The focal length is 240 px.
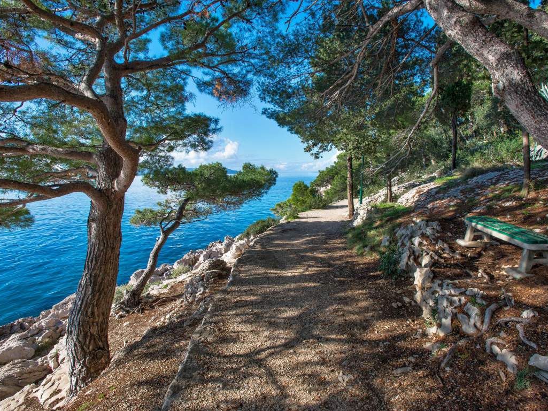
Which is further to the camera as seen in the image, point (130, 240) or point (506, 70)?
point (130, 240)

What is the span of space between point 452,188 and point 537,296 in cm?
677

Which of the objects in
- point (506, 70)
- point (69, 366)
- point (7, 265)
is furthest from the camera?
point (7, 265)

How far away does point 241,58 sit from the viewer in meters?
5.25

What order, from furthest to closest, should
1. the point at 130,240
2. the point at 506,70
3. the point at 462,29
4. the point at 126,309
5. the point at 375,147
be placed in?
the point at 130,240
the point at 375,147
the point at 126,309
the point at 462,29
the point at 506,70

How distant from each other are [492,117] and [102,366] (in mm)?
24629

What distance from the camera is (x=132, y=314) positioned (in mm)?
5914

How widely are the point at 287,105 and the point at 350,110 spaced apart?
1.61m

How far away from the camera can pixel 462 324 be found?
93.0 inches

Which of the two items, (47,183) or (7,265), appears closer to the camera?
(47,183)

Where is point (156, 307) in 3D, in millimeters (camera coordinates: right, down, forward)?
(-2907, 2542, 5987)

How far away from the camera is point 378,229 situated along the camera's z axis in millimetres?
6509

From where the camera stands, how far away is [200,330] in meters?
3.26

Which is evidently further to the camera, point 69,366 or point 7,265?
point 7,265

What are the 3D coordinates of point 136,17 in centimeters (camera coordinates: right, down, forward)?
(-255, -350, 449)

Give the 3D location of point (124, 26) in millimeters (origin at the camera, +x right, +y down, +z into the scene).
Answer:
(-2392, -2873, 3873)

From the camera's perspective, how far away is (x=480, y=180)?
24.4 feet

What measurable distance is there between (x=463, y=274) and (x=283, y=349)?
2.59 m

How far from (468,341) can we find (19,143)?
20.6ft

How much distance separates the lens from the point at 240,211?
120 feet

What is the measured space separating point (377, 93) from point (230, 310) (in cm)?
513

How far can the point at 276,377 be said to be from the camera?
7.96ft

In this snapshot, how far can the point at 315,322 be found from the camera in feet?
10.8
